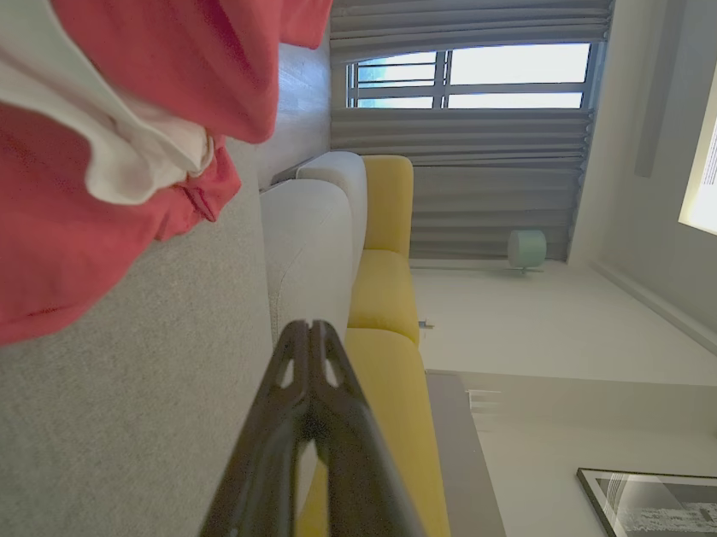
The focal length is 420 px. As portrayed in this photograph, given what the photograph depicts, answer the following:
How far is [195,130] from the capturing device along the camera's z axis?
131 millimetres

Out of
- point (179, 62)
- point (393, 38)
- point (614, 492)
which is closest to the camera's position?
point (179, 62)

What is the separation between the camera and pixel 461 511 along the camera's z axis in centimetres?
129.7

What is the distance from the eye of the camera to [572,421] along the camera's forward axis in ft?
6.927

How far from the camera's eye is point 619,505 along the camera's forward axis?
5.312ft

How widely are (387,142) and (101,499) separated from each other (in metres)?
3.717

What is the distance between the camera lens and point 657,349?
7.807 ft

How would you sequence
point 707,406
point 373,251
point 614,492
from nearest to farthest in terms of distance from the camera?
point 614,492
point 707,406
point 373,251

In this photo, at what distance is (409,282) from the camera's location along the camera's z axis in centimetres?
251.3

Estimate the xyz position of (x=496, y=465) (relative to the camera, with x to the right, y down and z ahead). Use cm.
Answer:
(59.6, 85.3, 181.2)

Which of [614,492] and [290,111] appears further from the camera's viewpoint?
[290,111]

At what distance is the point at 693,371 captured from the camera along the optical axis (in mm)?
2166

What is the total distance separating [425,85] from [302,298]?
3.410 metres

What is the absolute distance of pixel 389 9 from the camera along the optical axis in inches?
133.01

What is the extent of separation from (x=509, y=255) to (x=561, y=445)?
1.780 meters

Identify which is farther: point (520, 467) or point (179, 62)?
point (520, 467)

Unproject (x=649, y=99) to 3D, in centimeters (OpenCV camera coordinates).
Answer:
(209.3, -122.1, 330.9)

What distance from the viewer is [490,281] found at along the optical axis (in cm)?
338.0

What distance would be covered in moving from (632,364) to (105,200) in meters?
2.616

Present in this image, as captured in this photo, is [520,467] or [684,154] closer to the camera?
[520,467]

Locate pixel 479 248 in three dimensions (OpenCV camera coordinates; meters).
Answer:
(1.077, -0.177, 3.935)

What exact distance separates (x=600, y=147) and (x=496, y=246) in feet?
3.517

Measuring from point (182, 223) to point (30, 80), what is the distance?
12.1 centimetres
